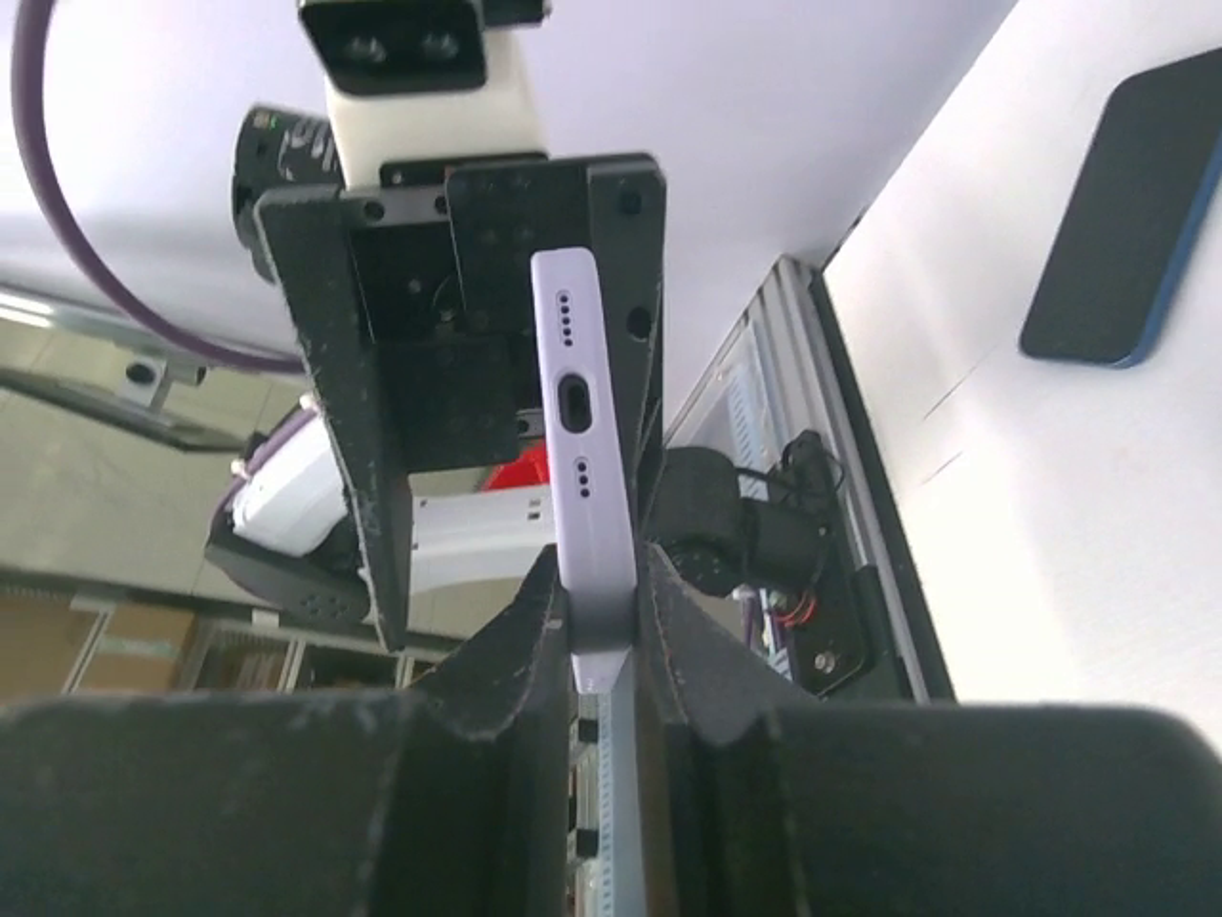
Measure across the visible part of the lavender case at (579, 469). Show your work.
Real size ≈ 1.2 cm
Edges: (550, 473), (622, 465)
Size in the image = √((622 − 550)² + (473 − 465)²) = 72 px
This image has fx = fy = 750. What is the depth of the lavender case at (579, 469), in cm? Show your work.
Distance from the camera = focal length × real size ÷ size in the image = 750 × 1.2 ÷ 72 = 12.5 cm
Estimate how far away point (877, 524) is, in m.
0.497
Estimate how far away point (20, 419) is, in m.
2.619
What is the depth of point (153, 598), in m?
2.466
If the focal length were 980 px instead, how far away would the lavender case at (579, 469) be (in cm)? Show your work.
Distance from the camera = focal length × real size ÷ size in the image = 980 × 1.2 ÷ 72 = 16.3 cm
